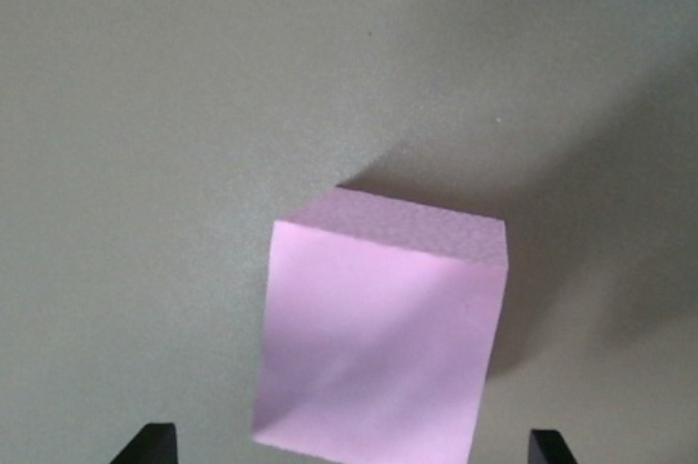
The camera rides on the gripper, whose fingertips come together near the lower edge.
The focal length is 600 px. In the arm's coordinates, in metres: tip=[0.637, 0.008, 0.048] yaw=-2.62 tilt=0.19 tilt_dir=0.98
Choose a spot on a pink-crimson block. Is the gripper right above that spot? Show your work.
Pink-crimson block: pixel (383, 288)
Spot straight below the gripper: (353, 459)
Error right in the image: about 0.011 m
Error up in the image: about 0.050 m
Image right, in the arm's axes = (cos(yaw), sin(yaw)) = (cos(-2.62), sin(-2.62)) = (-0.867, -0.498)
Image up, in the arm's axes = (-sin(yaw), cos(yaw)) = (0.498, -0.867)
Move = error right * image right + error up * image up = 0.011 * (-0.867, -0.498) + 0.050 * (0.498, -0.867) = (0.015, -0.049) m
Target = tip + move = (0.637, 0.008) + (0.015, -0.049) = (0.652, -0.041) m
Distance to move = sqrt(0.015^2 + (-0.049)^2) = 0.051 m
Lined up (within 0.02 m)? 0.051 >= 0.02, so no
